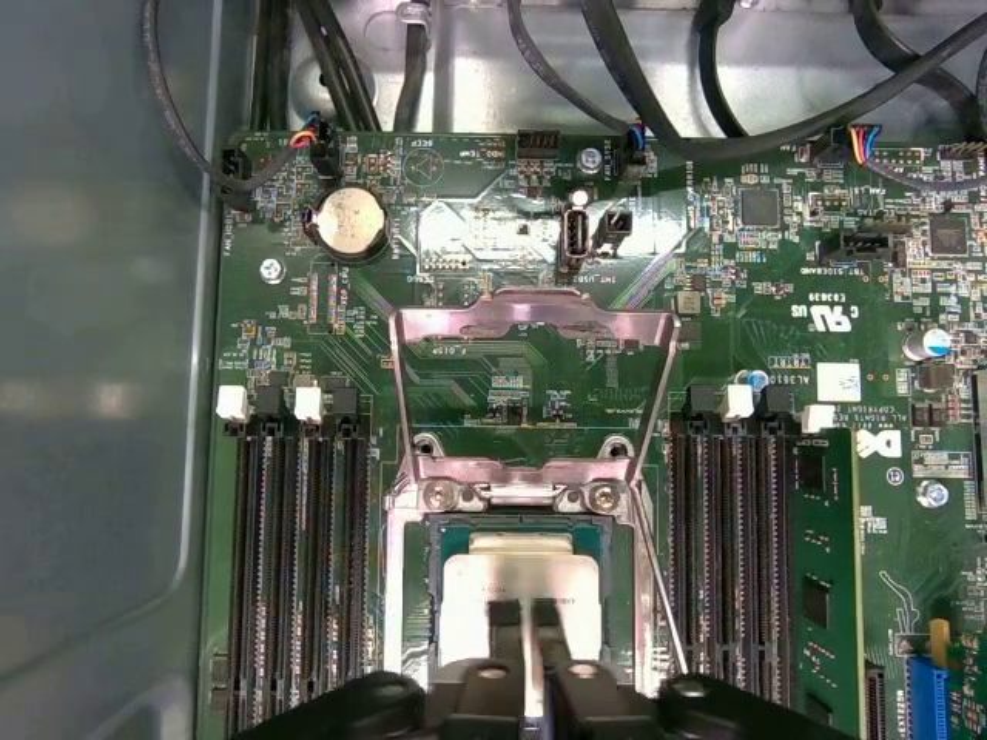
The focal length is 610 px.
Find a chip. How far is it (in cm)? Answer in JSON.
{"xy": [759, 201], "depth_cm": 18.4}
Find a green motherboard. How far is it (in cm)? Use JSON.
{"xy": [810, 484], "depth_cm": 16.1}
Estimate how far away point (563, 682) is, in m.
0.106
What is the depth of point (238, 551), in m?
0.171
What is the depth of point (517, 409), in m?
0.179
